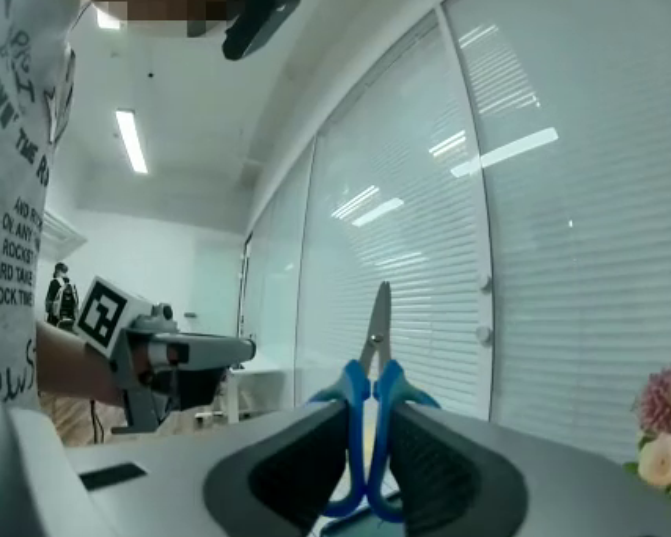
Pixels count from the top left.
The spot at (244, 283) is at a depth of 154.9 in.
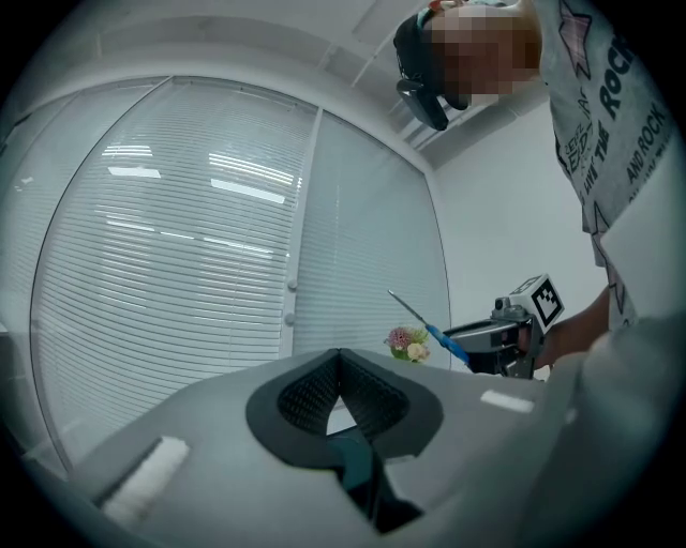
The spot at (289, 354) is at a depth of 18.3 in.
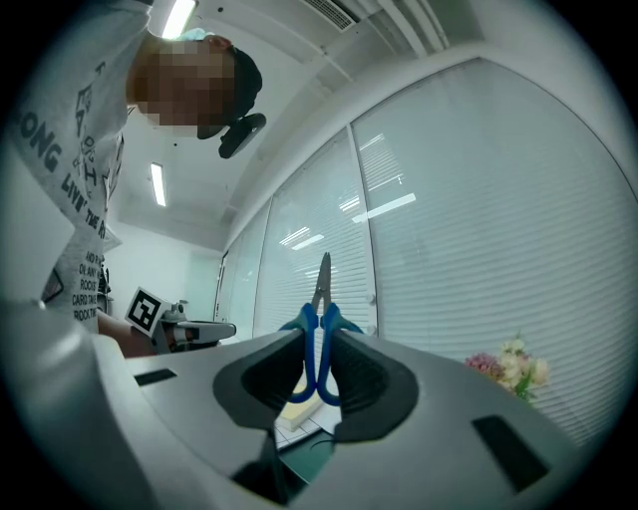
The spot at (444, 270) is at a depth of 14.6 in.
